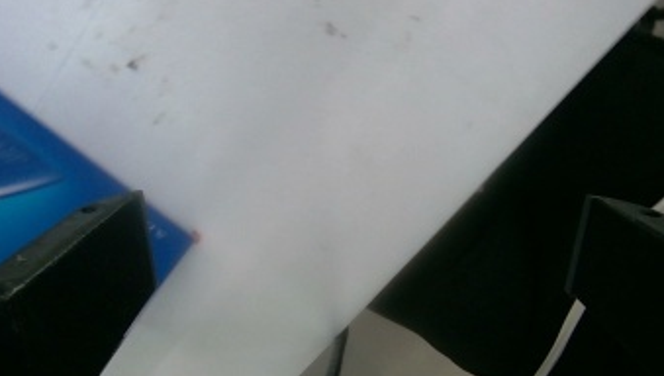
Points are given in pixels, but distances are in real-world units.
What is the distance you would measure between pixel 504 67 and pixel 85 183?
30.9 cm

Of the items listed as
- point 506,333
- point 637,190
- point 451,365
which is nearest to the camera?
point 637,190

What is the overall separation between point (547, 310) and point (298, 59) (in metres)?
0.364

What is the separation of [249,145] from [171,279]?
0.130 metres

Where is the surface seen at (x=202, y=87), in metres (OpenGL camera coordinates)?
(-0.095, 0.074, -0.308)

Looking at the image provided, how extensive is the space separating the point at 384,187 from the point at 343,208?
0.119ft

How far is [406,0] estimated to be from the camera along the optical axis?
0.299m

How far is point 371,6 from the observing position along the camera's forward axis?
29.9 cm

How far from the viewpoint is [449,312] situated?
47.1 cm

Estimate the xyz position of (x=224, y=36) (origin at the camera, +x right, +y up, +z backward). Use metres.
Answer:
(-0.077, 0.108, -0.300)

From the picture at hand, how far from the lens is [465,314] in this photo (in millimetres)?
471

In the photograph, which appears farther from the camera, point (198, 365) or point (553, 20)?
point (198, 365)

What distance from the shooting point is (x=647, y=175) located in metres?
0.405

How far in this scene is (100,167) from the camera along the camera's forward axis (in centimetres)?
31.7

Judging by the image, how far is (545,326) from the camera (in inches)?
17.92

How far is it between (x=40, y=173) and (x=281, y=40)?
0.181 m

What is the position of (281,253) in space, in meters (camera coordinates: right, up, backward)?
(-0.041, -0.053, -0.343)

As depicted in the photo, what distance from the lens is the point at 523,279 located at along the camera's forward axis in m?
0.460

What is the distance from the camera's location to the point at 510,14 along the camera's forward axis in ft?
0.999

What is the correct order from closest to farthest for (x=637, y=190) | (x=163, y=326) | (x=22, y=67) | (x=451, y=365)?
(x=22, y=67) < (x=163, y=326) < (x=637, y=190) < (x=451, y=365)

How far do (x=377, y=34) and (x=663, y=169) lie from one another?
30.2 cm

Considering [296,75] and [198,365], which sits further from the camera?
[198,365]

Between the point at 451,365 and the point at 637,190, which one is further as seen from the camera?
the point at 451,365
